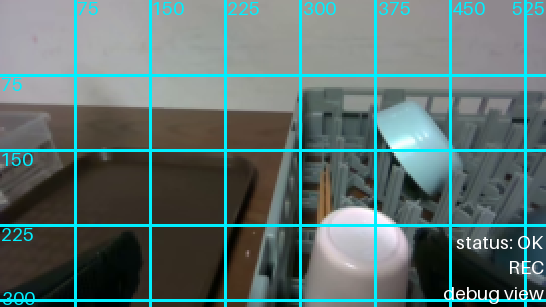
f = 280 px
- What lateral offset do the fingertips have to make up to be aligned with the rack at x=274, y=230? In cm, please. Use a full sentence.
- With respect to the gripper tips, the lateral displacement of the rack at x=274, y=230 is 0.3 centimeters to the right.
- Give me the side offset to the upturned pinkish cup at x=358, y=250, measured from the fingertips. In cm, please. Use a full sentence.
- The horizontal offset in the image from the tool tip to the upturned pinkish cup at x=358, y=250 is 5.3 centimeters to the right.
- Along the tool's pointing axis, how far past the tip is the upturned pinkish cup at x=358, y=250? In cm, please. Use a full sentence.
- The axial distance from the jaws to the upturned pinkish cup at x=358, y=250 is 5.5 centimeters.
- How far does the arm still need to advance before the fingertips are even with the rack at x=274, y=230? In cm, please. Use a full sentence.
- Depth-wise, along the approach, the rack at x=274, y=230 lies in front of the fingers by 8.0 centimeters.
